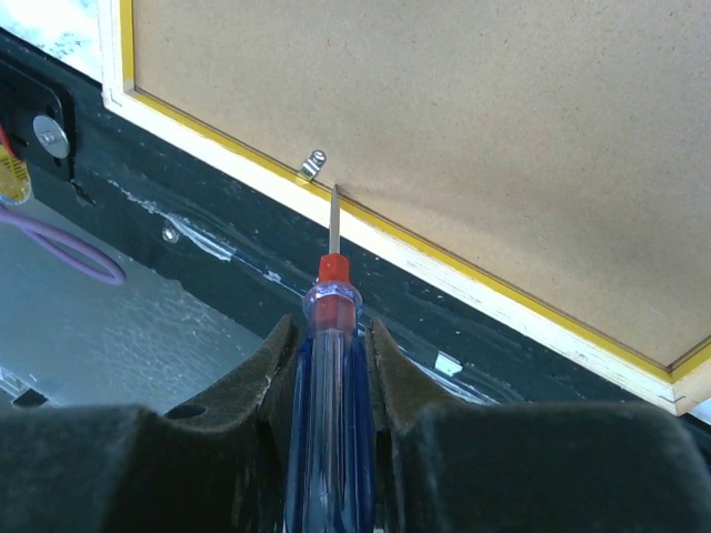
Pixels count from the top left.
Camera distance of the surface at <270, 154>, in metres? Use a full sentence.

The surface at <270, 154> is at a depth of 0.225 metres.

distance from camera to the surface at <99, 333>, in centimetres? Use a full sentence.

The depth of the surface at <99, 333> is 43.2 centimetres.

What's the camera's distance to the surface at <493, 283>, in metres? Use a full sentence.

Along the camera's viewing axis, the surface at <493, 283> is 0.212 metres out.

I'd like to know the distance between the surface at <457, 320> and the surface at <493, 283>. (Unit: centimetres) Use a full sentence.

The surface at <493, 283> lies at a distance from the surface at <457, 320> of about 4.4 centimetres.

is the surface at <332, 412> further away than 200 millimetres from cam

No

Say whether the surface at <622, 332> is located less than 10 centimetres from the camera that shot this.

No

